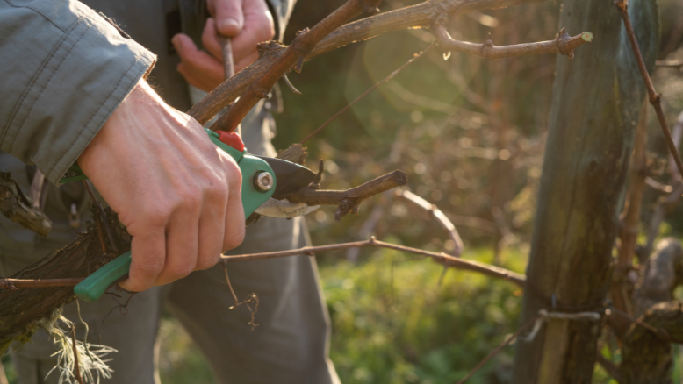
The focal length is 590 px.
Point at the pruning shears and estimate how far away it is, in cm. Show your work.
Position in the image: (254, 200)
Edges: (75, 288), (305, 167)
Size in the image = sqrt((305 - 75)**2 + (288 - 167)**2) = 260 px
True size ~ 19.7 cm
Depth = focal length * true size / size in the image = 590 * 19.7 / 260 = 44.7 cm
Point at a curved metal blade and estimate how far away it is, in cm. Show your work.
Position in the image: (283, 209)
Edges: (256, 209), (319, 207)
Size in the image = sqrt((319 - 256)**2 + (209 - 207)**2) = 63 px
True size ~ 5.1 cm
Depth = focal length * true size / size in the image = 590 * 5.1 / 63 = 47.8 cm
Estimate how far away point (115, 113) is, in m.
0.373
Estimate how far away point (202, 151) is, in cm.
38.0
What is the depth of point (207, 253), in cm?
39.2
